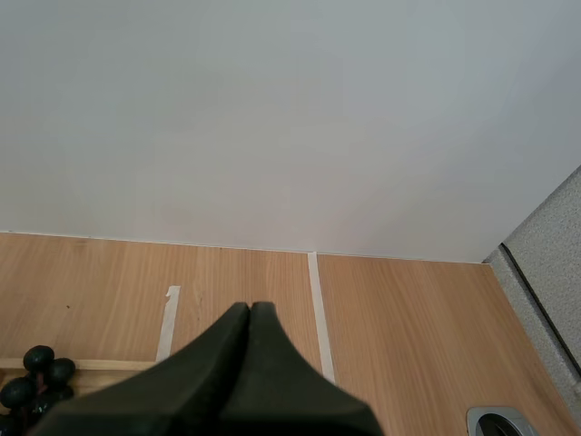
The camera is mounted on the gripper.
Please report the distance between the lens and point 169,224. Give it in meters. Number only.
0.408
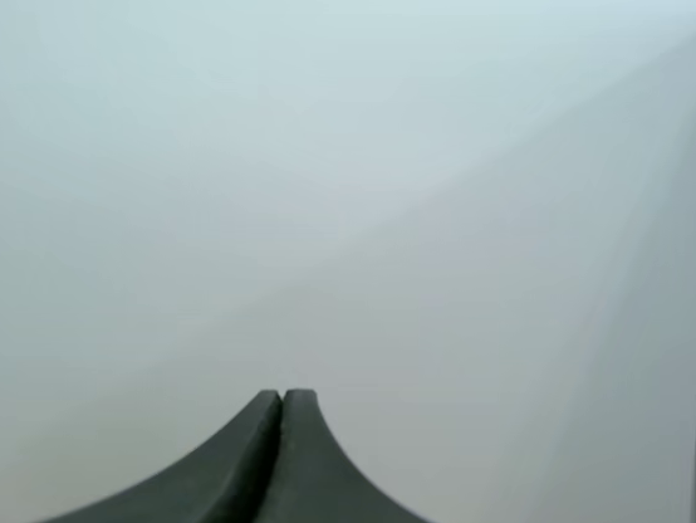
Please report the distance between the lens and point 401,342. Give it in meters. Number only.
0.486
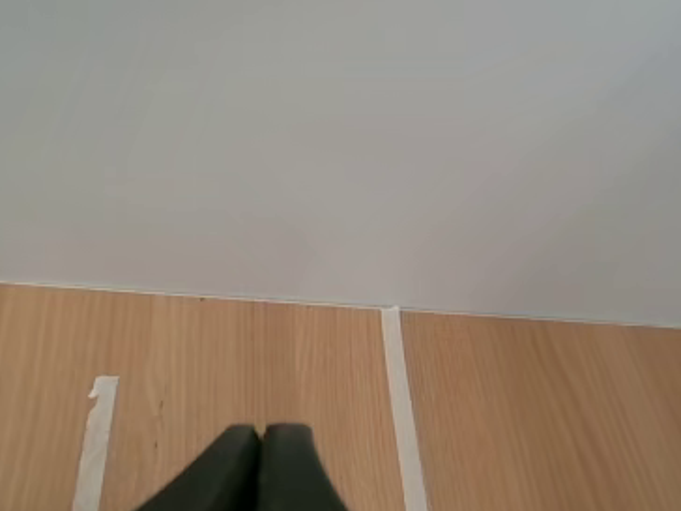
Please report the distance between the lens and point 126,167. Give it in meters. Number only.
0.365
